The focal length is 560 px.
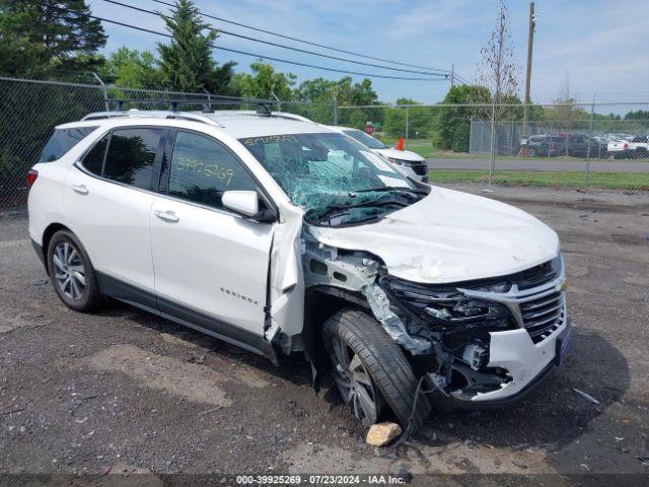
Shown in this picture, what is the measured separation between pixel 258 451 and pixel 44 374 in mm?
1896

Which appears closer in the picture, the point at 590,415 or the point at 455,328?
the point at 455,328

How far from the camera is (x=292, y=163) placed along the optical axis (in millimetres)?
4102

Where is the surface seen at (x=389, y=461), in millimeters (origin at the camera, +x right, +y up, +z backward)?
(364, -1209, -3115)

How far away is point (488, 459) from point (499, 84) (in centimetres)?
2002

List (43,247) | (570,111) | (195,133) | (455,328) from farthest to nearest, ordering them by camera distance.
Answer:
1. (570,111)
2. (43,247)
3. (195,133)
4. (455,328)

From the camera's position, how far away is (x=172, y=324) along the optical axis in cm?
508

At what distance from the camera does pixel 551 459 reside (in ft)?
10.3

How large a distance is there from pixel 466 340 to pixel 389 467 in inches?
31.9

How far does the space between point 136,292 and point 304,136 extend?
6.09 ft

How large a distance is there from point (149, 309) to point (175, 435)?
55.7 inches

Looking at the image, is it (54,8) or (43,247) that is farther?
(54,8)

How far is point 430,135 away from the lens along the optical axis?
30.1 m

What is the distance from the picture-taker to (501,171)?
65.6 feet

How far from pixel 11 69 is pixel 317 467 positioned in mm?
11658

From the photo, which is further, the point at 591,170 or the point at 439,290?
the point at 591,170

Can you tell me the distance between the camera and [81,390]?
3.87 metres

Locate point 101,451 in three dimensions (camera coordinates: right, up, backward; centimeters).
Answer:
(-127, -119, -319)

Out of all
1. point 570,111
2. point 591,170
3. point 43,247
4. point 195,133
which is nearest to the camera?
point 195,133

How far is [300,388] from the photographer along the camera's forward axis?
3.93 m

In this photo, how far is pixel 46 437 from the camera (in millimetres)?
3332

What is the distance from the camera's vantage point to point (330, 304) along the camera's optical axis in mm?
3574

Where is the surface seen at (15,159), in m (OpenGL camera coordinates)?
(-5.94, 1.61, -10.77)
